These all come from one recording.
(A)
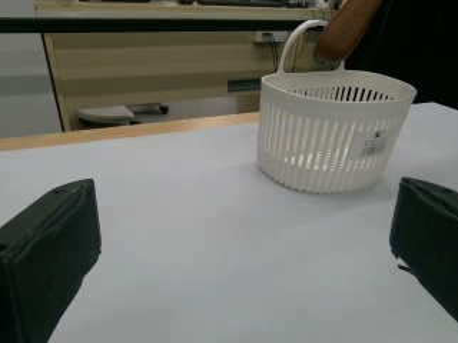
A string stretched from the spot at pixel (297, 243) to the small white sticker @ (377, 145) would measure 13 cm.
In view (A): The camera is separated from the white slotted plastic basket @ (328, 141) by 29 cm.
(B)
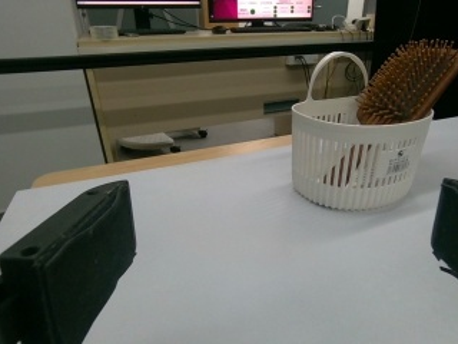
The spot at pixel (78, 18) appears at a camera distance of 138 cm.
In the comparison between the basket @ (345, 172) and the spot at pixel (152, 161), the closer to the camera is the basket @ (345, 172).
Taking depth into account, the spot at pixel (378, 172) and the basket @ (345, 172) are 3 cm apart.
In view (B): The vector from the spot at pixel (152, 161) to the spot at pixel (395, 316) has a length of 42 cm.
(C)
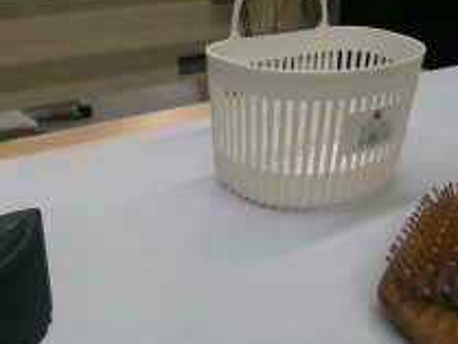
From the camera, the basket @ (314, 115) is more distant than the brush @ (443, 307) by 7 cm.
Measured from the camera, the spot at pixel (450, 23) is 121 cm away.
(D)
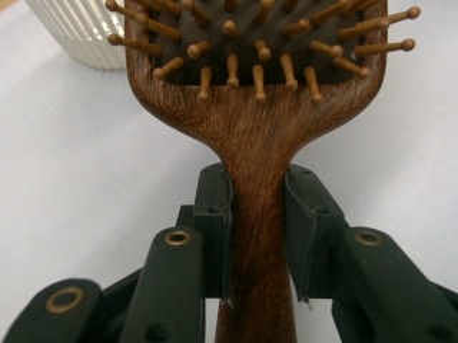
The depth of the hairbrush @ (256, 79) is 8 cm.
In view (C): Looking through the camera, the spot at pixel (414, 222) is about 28 cm away.
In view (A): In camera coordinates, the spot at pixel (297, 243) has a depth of 26 cm.
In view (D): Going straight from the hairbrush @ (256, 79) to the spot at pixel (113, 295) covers 6 cm.
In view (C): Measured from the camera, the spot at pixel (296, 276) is 27 cm away.
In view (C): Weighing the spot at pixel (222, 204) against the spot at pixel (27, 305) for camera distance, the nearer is the spot at pixel (27, 305).
